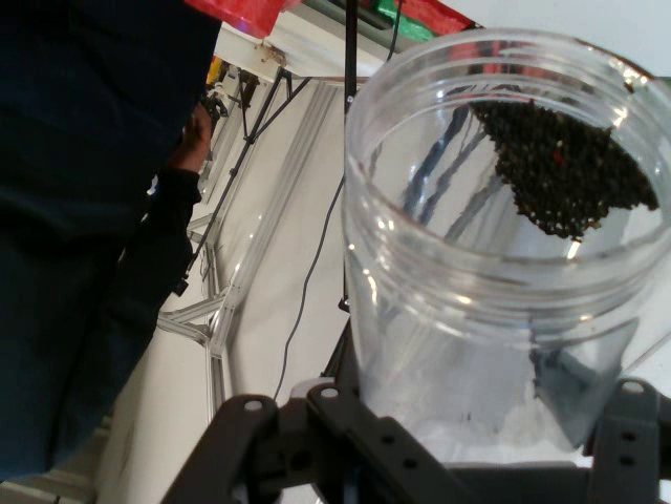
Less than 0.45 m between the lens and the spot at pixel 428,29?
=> no
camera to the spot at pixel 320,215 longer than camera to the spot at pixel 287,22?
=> yes
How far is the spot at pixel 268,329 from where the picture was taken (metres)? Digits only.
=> 2.49
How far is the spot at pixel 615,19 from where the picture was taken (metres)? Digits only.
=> 0.53
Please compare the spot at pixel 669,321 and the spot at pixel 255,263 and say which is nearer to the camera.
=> spot at pixel 669,321
